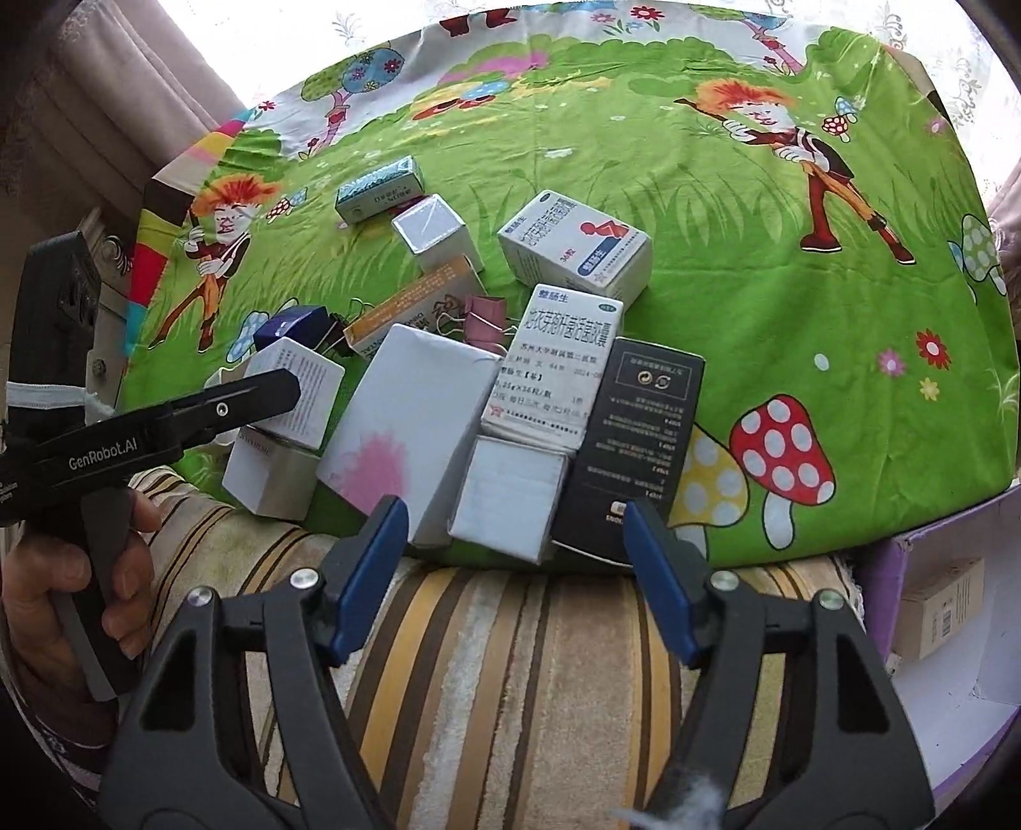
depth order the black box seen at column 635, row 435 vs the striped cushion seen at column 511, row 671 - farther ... the black box
